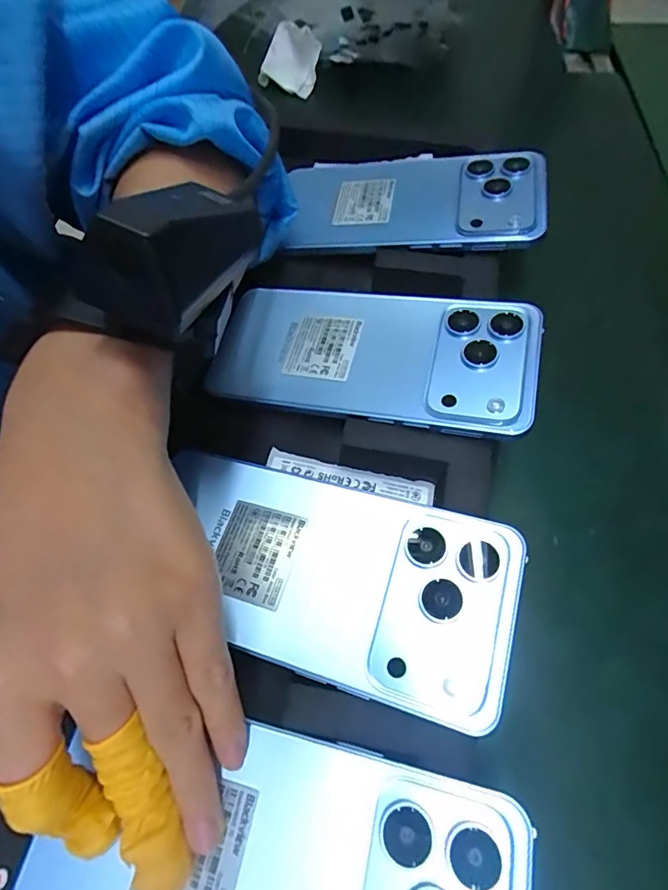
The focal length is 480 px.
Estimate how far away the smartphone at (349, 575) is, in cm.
19.4
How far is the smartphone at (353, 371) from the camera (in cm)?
24.1
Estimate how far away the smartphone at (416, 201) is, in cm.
29.0
